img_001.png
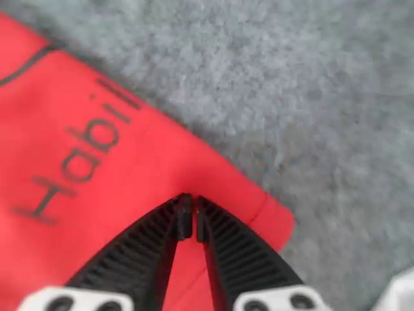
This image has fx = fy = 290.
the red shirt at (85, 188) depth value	4.8 inches.
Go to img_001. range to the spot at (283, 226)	5.4 inches.
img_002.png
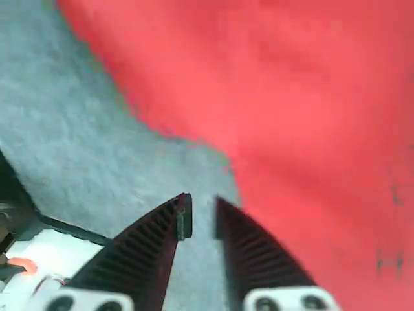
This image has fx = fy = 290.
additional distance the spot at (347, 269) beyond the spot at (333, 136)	2.4 inches.
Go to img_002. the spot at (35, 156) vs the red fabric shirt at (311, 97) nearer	The red fabric shirt at (311, 97).
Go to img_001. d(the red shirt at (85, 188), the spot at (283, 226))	3.6 inches.
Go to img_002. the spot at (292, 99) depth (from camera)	6.2 inches.
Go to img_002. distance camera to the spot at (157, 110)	6.7 inches.
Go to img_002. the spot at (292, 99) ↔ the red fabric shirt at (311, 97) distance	0.4 inches.
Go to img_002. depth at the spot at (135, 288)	3.1 inches.
